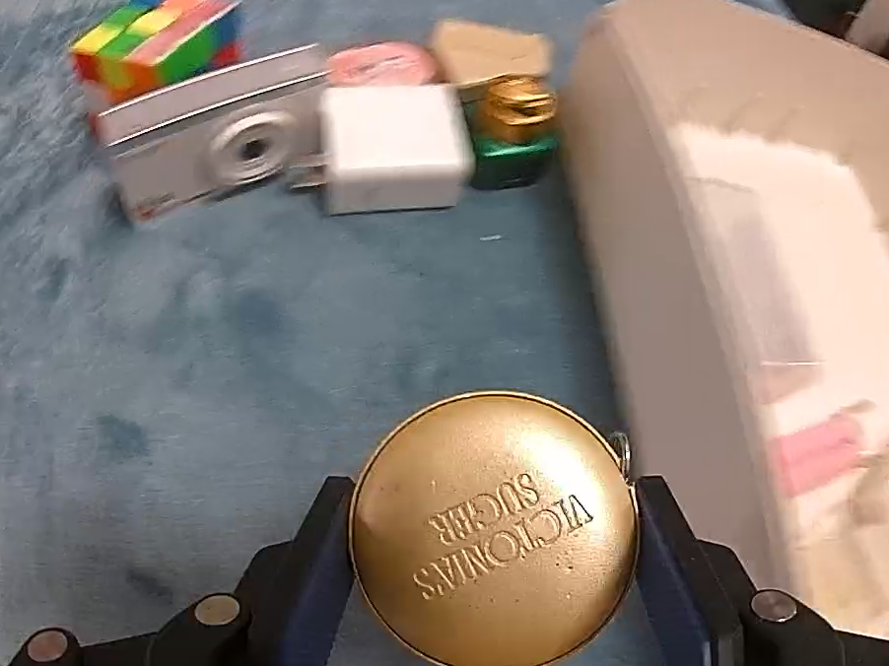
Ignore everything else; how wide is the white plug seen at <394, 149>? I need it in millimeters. About 62 millimeters.
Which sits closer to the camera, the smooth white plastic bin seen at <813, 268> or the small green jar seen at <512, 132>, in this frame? The small green jar.
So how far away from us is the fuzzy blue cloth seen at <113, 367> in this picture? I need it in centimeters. About 19.7 centimeters.
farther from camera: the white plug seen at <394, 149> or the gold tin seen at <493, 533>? The white plug.
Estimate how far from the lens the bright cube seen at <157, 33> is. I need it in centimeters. About 20.5 centimeters.
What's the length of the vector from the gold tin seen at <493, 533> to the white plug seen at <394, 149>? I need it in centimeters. About 18.3 centimeters.
